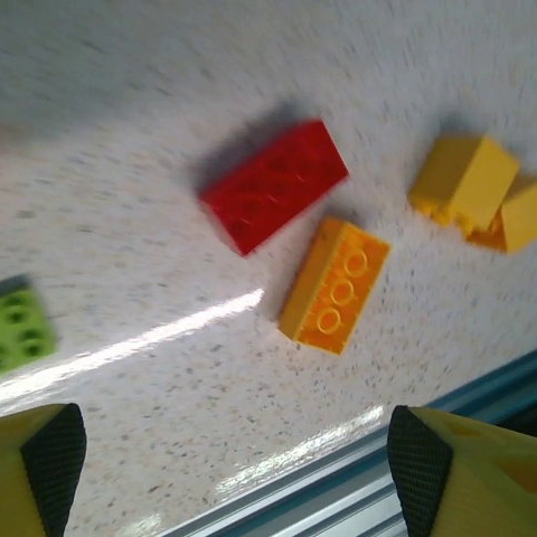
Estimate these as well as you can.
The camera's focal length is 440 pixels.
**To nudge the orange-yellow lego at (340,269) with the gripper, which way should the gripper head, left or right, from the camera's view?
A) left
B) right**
B

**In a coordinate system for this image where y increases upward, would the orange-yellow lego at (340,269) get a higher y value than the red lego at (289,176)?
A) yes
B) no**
B

